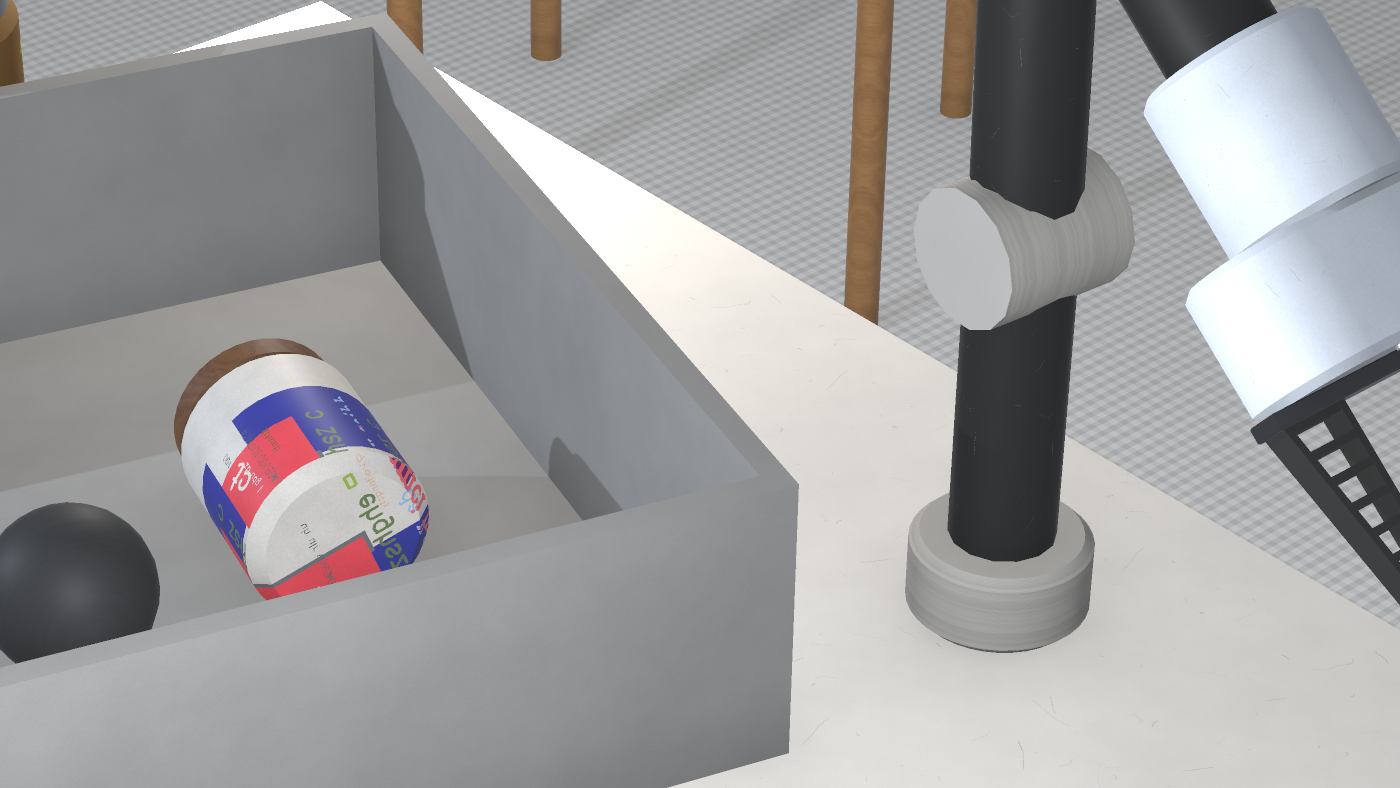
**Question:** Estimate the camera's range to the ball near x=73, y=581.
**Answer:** 4.4 feet

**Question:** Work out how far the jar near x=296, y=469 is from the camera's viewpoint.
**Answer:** 4.5 feet

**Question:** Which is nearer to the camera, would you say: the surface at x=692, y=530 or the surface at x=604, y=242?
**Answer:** the surface at x=692, y=530

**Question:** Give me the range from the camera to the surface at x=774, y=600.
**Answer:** 4.3 feet

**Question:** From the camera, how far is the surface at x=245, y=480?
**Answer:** 4.6 feet

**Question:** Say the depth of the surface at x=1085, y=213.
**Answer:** 4.4 feet

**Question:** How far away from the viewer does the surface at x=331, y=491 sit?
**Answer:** 4.5 feet

